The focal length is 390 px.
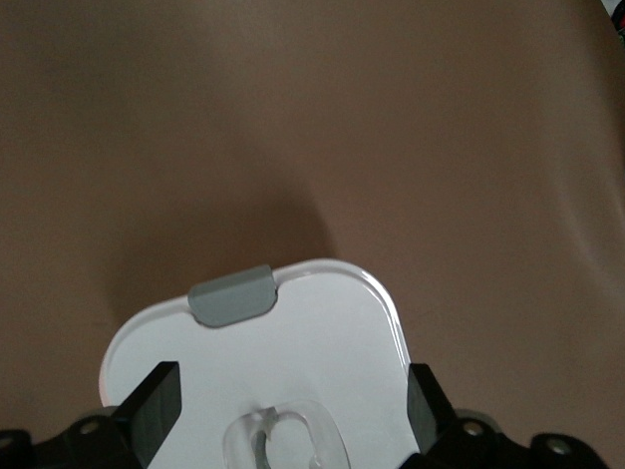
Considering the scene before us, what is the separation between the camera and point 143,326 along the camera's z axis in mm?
290

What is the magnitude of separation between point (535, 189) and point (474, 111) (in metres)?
0.119

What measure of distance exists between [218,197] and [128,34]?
0.195 metres

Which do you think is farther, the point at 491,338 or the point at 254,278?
the point at 491,338

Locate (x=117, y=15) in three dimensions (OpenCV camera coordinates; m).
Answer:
(-0.206, -0.231, 0.409)

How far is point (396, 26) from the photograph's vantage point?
0.426 meters

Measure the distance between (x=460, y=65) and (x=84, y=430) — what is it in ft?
1.546

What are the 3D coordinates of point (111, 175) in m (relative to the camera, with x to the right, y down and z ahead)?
(-0.222, -0.065, 0.427)

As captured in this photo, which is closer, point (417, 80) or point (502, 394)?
point (417, 80)

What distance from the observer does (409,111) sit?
43.7 centimetres

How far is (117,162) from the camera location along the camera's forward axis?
16.77 inches

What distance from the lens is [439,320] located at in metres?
0.466

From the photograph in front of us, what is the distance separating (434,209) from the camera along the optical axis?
451mm

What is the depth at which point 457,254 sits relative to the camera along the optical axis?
0.459 metres

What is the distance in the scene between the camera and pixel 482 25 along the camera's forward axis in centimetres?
43.1

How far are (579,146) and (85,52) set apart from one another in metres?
0.568

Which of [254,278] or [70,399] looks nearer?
[254,278]
